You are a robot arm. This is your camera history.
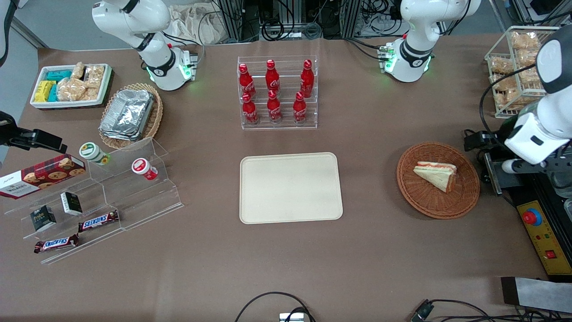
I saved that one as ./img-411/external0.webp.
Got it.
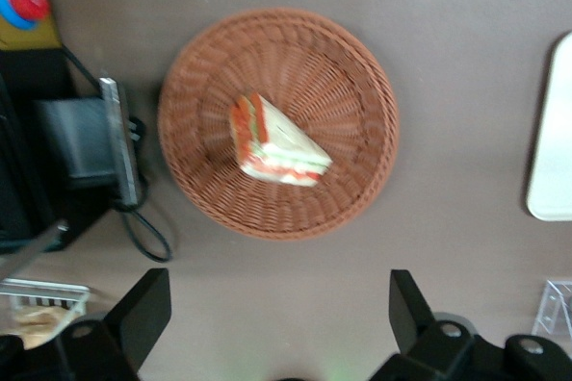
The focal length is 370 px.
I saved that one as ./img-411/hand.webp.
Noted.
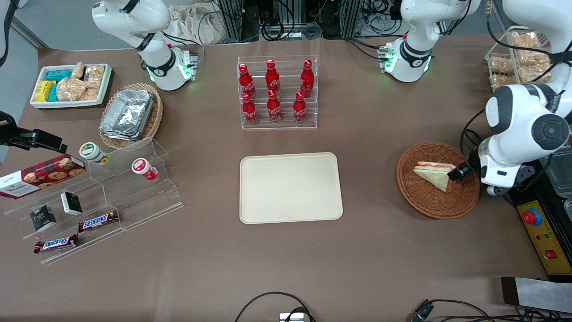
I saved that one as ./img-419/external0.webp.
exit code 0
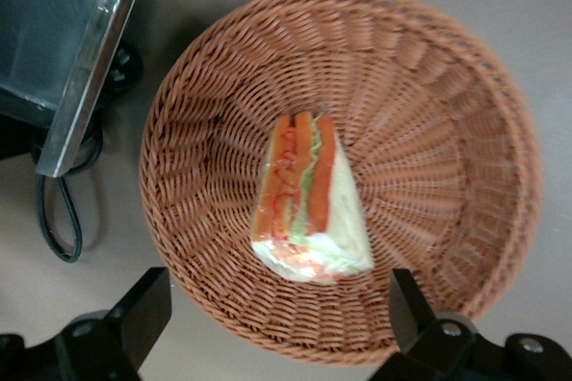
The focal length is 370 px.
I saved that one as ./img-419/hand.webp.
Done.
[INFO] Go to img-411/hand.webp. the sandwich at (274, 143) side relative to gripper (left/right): Left
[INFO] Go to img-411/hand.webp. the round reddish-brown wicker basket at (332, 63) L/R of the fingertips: Right
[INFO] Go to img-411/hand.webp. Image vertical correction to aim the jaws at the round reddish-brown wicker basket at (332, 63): Up
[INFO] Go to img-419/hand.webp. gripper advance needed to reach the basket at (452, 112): 13.2 cm
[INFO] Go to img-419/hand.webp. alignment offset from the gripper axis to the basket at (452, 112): Right 12.1 cm / up 6.4 cm
